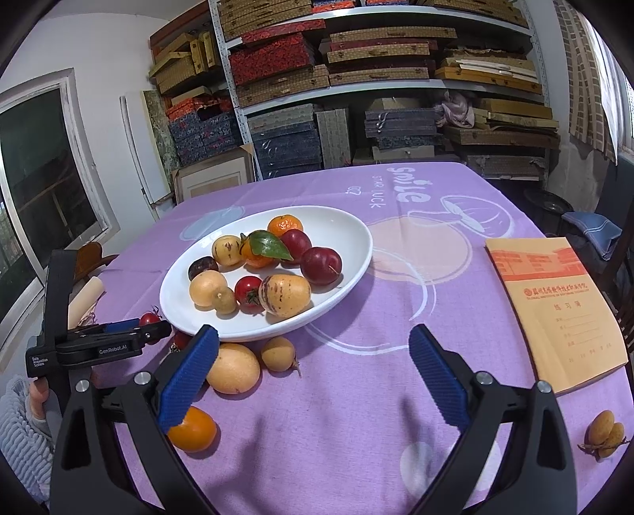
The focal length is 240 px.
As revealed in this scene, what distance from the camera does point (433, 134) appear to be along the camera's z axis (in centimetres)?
109.4

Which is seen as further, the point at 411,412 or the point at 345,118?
the point at 345,118

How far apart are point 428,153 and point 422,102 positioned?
355 mm

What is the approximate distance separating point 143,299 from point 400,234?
0.41m

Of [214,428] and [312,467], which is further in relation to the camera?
[214,428]

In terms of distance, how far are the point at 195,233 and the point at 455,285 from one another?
0.50 meters

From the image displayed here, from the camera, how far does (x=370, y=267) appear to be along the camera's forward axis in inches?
10.98

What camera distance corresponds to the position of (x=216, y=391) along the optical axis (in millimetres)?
179

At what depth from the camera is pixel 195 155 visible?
148.8cm

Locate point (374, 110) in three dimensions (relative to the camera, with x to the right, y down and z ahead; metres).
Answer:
(0.343, -0.840, 1.135)

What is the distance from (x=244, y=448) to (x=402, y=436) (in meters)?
0.11

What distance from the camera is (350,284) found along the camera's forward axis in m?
0.20

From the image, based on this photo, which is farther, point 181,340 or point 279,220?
point 279,220

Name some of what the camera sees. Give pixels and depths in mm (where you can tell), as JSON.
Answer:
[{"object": "orange booklet", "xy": [555, 309]}, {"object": "large yellow fruit", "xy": [234, 369], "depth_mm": 168}, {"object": "small tan fruit", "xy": [278, 353], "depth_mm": 181}, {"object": "orange fruit", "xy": [193, 430], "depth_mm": 124}, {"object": "plate", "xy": [349, 234], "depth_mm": 302}]

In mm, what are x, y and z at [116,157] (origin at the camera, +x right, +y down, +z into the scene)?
(-1230, -650, 1042)

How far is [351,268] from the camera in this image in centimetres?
25.5

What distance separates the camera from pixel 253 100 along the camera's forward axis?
3.779 feet

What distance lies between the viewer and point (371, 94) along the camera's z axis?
3.698ft
